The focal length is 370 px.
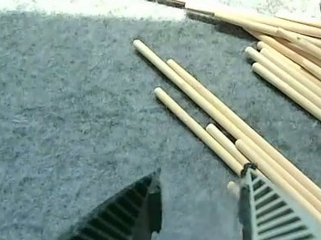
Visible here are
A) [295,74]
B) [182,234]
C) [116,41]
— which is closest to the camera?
[182,234]

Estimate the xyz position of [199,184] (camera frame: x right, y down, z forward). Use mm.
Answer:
(22, 36, 208)

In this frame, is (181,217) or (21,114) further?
(21,114)

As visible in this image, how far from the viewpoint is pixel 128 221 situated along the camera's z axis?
106 millimetres

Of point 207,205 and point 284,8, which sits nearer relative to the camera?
point 207,205

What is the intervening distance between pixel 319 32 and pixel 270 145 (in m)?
0.084

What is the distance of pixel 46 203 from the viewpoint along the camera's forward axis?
0.209 metres

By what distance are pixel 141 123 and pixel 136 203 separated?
11.3cm

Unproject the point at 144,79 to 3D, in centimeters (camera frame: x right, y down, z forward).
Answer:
(-1.0, -2.5, 23.6)

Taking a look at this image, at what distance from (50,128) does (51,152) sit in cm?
1.6

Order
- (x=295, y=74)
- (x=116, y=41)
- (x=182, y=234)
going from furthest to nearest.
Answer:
(x=116, y=41) → (x=295, y=74) → (x=182, y=234)

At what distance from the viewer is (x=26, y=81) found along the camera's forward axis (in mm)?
240

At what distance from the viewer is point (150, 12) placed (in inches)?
10.08

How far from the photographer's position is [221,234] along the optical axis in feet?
0.645

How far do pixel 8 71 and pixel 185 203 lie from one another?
140 millimetres

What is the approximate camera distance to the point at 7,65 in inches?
9.67

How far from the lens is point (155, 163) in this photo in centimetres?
21.4

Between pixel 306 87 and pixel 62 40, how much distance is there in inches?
6.26

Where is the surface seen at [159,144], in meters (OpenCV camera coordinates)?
(0.000, 0.014, 0.218)

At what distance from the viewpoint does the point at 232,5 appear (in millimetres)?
255

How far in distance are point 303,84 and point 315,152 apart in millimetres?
43

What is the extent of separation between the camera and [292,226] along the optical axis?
0.317 ft
